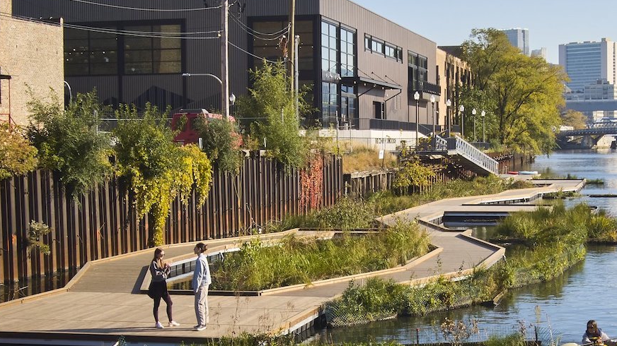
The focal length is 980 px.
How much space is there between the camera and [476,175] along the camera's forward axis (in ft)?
249

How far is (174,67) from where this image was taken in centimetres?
6830

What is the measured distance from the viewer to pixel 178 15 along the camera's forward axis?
67889 mm

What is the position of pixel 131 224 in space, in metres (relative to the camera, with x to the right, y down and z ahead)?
(-6.11, 1.79, 34.83)

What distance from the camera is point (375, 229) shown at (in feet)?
130

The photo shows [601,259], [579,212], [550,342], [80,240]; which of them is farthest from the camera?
[579,212]

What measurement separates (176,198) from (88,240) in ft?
17.7

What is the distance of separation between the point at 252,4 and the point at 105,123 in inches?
634

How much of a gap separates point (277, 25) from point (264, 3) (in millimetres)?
1707

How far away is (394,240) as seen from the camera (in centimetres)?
3372

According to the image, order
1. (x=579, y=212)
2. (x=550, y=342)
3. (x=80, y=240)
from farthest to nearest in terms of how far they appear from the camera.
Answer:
(x=579, y=212), (x=80, y=240), (x=550, y=342)

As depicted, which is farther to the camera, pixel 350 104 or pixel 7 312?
pixel 350 104

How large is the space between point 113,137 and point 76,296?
1028 cm

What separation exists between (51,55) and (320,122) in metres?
18.8

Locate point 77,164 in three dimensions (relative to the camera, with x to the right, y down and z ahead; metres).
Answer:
(-7.18, -0.28, 31.40)

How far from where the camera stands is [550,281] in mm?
32582

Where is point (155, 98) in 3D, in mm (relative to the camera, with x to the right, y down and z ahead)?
(-10428, -5116, 68361)

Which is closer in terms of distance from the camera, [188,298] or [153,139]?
[188,298]

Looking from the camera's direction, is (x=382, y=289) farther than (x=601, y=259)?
No

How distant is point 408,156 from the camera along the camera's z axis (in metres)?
70.3

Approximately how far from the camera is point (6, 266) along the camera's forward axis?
95.4ft

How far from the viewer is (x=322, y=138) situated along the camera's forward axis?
177ft

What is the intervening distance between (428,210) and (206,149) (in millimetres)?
17107
